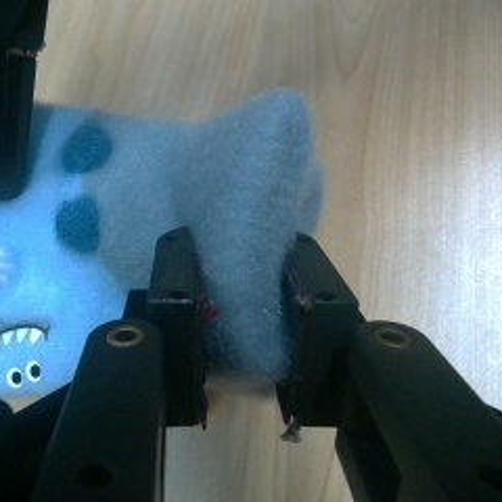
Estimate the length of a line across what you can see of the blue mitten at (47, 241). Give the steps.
True size ≈ 6.8 cm
Opposite edges: (29, 391), (64, 107)
Size in pixels = √((64 - 29)² + (391 - 107)²) = 286 px
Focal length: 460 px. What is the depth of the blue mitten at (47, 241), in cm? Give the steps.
Distance from the camera = focal length × true size / size in pixels = 460 × 6.8 / 286 = 10.9 cm
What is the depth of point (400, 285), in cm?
16.1
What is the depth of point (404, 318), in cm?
15.7
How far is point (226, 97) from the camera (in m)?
0.210
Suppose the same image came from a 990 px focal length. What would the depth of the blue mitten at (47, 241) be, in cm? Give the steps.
Distance from the camera = focal length × true size / size in pixels = 990 × 6.8 / 286 = 23.5 cm
